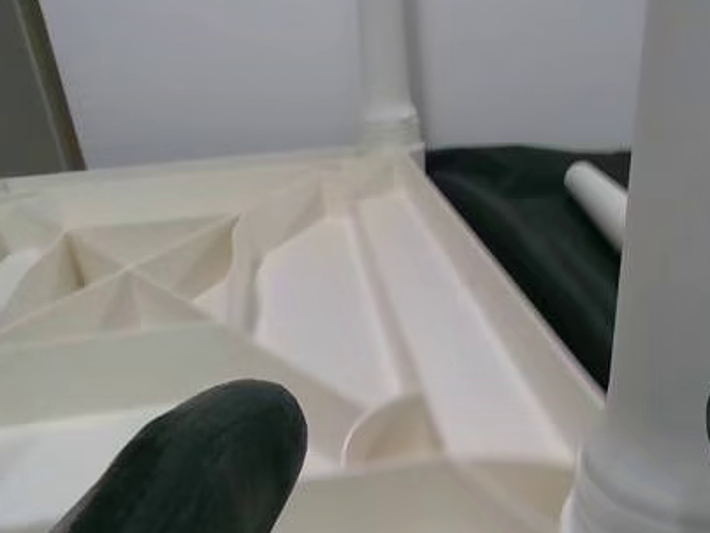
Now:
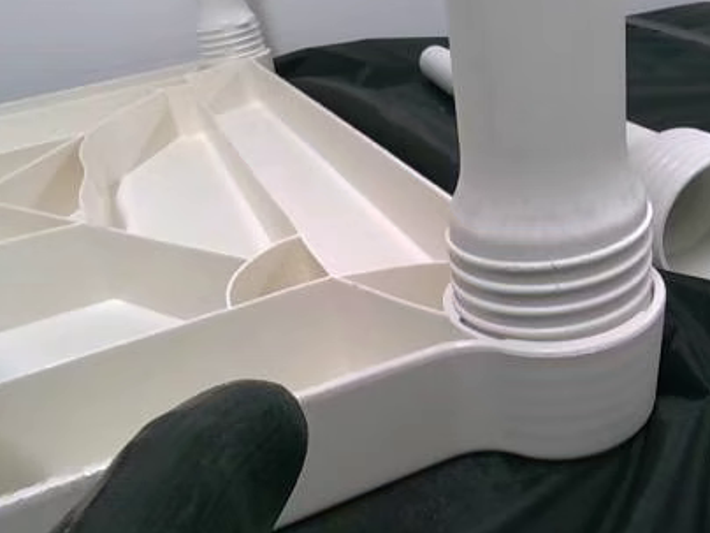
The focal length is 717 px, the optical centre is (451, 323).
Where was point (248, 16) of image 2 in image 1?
[410, 112]
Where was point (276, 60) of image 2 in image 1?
[428, 155]
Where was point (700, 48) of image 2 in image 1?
out of view
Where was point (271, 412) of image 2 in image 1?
on the gripper
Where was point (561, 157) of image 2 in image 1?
out of view
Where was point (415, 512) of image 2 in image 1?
out of view
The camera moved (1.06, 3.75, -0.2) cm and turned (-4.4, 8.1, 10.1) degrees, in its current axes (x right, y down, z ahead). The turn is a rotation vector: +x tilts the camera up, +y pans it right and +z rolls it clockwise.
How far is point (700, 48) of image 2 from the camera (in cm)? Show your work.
Same point in image 1: out of view, so can't triangulate
Depth ≈ 51.0 cm
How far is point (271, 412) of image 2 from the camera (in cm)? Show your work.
Same point in image 1: it moves with the camera, so can't triangulate
Depth ≈ 8.9 cm
